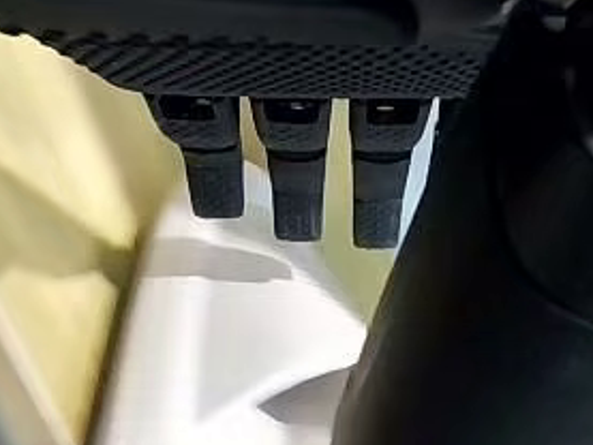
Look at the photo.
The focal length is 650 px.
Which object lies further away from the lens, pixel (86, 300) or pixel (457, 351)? pixel (86, 300)
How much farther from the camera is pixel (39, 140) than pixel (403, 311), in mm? 145
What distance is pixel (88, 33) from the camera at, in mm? 68
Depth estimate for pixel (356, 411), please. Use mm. 75
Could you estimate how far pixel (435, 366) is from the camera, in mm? 62
